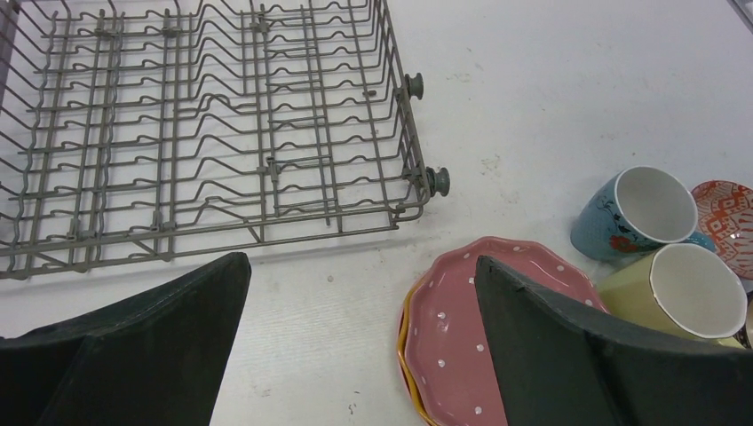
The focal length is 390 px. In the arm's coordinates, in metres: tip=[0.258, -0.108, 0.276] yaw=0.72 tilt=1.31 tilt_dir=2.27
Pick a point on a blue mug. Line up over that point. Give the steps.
Blue mug: at (636, 199)
Spot straight below the gripper: (346, 341)
Error right in the picture ≈ 0.296 m
Error up in the picture ≈ 0.140 m
Picture right, in the arm's axes = (cos(yaw), sin(yaw)) = (cos(0.72), sin(0.72)) = (0.752, 0.659)
Picture up, in the arm's axes = (-sin(yaw), cos(yaw)) = (-0.659, 0.752)
Move = error right × picture right + error up × picture up = 0.296 × (0.752, 0.659) + 0.140 × (-0.659, 0.752) = (0.130, 0.300) m
Goal = tip + move = (0.258, -0.108) + (0.130, 0.300) = (0.388, 0.192) m
Length of the move = √(0.130² + 0.300²) = 0.327 m
Lined up before the move (within 0.02 m)? 0.327 ≥ 0.02, so no
